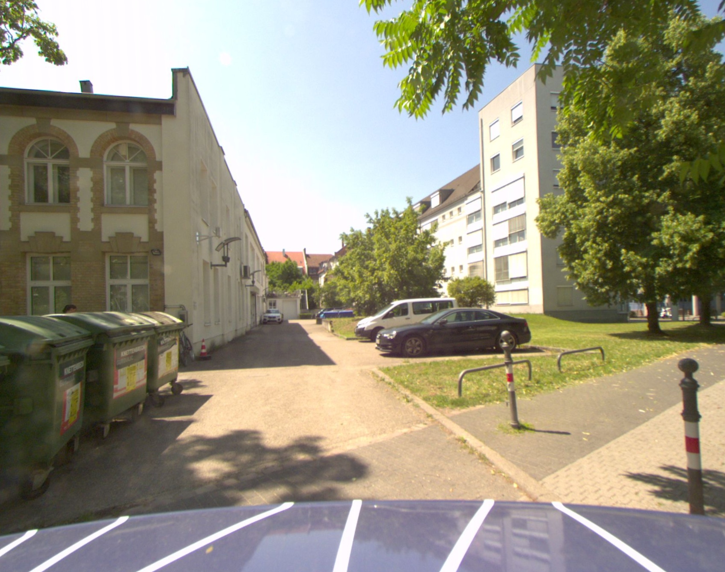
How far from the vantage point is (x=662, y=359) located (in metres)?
9.74

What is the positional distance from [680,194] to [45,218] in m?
14.2

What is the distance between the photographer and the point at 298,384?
7.96 m

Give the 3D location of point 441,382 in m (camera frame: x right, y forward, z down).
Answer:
(1.46, 7.21, 1.82)

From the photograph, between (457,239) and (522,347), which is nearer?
(522,347)

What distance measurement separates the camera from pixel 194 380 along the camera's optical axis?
8650mm

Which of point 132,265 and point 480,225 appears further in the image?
point 480,225

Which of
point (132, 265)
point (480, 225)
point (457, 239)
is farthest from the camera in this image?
point (457, 239)

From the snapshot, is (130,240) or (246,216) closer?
(130,240)

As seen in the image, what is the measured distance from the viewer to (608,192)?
14642 millimetres

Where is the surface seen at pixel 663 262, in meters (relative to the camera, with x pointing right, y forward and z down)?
(10.33, 13.58, -0.78)

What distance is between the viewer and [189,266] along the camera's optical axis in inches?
460

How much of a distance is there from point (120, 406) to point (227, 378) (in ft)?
14.4

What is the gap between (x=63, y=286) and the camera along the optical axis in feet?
37.2

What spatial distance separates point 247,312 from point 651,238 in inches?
893

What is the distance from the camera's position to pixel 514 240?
34.2 m

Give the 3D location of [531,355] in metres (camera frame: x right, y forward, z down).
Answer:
(4.90, 11.27, 2.05)

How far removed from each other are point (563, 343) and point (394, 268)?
14.7m

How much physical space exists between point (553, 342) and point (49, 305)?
54.8ft

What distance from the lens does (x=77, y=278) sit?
440 inches

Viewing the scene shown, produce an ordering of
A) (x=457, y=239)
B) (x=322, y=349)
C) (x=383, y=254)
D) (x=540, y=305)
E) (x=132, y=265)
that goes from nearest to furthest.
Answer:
(x=132, y=265) < (x=322, y=349) < (x=383, y=254) < (x=540, y=305) < (x=457, y=239)

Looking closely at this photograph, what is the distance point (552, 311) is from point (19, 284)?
31.2m

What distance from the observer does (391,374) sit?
8313 mm
